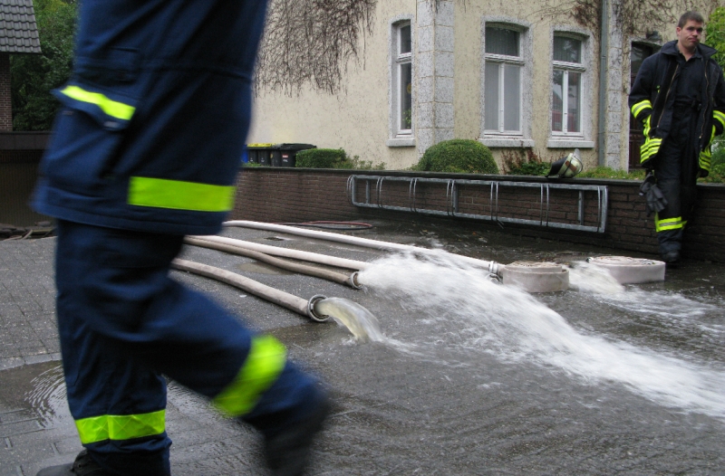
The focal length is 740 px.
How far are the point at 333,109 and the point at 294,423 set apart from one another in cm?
1592

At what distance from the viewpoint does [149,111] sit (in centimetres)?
173

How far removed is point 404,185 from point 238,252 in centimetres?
436

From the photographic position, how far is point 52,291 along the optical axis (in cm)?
572

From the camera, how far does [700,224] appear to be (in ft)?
23.7

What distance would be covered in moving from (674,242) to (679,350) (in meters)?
3.02

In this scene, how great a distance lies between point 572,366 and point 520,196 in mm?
5506

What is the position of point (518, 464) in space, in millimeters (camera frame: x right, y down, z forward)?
(558, 810, 2639)

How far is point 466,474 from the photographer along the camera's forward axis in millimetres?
2559

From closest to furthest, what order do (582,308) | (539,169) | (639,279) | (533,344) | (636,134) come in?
(533,344)
(582,308)
(639,279)
(539,169)
(636,134)

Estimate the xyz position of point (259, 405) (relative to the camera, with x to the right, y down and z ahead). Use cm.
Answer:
(-24, 40, 175)

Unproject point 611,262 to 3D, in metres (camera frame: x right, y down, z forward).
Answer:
(2.12, 0.21, 6.32)

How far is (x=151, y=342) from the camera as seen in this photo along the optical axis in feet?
5.53

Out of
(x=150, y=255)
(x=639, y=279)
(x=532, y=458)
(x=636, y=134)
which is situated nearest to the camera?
(x=150, y=255)

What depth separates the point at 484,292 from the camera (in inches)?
205

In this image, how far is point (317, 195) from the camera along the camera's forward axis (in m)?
13.5

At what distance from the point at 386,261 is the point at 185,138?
5.00 metres

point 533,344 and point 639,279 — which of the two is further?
point 639,279

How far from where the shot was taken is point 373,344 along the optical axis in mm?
4223

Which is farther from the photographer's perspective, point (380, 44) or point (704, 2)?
point (704, 2)

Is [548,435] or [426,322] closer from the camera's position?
[548,435]

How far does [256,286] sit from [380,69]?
11.0 meters

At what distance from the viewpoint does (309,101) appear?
59.9 feet
